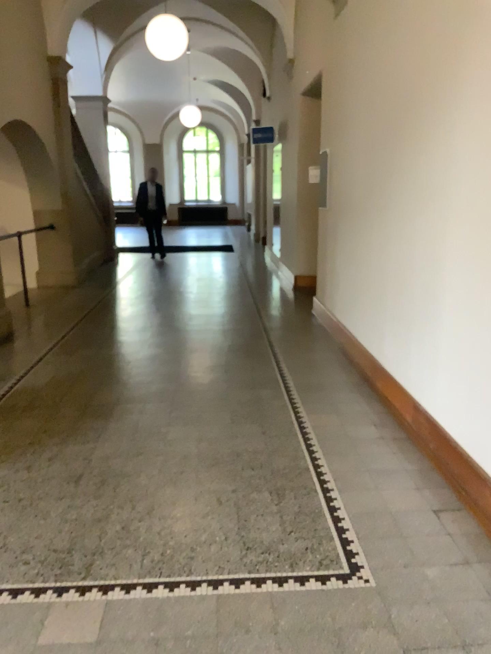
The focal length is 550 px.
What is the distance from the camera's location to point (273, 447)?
316cm

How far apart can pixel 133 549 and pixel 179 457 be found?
0.81 meters

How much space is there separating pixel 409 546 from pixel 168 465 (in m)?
1.30

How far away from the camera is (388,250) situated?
11.6ft

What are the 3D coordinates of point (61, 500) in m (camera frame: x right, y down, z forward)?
(-0.87, 0.86, 2.62)

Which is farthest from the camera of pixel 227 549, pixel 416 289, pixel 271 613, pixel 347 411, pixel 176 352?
pixel 176 352

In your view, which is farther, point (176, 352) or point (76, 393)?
point (176, 352)

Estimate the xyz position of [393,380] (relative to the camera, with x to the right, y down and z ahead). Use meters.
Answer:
(0.97, 0.39, 3.56)

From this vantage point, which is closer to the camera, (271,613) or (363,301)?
(271,613)

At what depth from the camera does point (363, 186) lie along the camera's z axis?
414cm

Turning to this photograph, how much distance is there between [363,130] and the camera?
4.09 meters

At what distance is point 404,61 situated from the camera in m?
3.20

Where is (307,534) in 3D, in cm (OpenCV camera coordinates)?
(27, 92, 236)

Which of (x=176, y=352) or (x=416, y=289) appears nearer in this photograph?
(x=416, y=289)

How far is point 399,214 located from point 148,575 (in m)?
2.41

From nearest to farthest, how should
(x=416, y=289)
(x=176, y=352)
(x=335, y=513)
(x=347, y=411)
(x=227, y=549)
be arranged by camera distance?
(x=227, y=549) < (x=335, y=513) < (x=416, y=289) < (x=347, y=411) < (x=176, y=352)

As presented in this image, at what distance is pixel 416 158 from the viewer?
304cm

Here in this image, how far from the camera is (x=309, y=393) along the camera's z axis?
3.97m

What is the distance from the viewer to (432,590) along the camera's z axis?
2.02 m

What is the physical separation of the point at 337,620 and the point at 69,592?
98 centimetres

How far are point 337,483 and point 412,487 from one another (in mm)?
358

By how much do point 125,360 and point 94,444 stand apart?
1623 mm

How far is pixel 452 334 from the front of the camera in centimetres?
265
